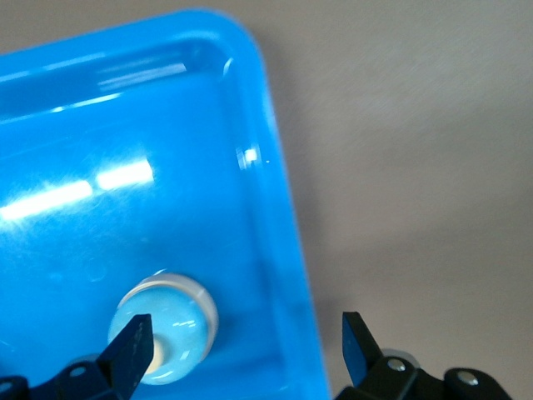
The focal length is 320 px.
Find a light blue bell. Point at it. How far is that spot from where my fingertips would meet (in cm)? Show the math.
Where the fingertips would meet: at (247, 318), depth ≈ 16.4 cm
Light blue bell: at (171, 325), depth ≈ 18.3 cm
Ahead = object depth - fingertip depth = 18.3 - 16.4 = 1.9 cm
Right of the fingertips ≈ -4.5 cm
Down from the fingertips ≈ 1.1 cm
Straight-line distance = √(ahead² + right² + down²) = √(1.9² + (-4.5)² + 1.1²) = 5.0 cm
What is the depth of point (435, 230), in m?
0.203
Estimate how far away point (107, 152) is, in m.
0.205
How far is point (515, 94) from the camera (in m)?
0.191
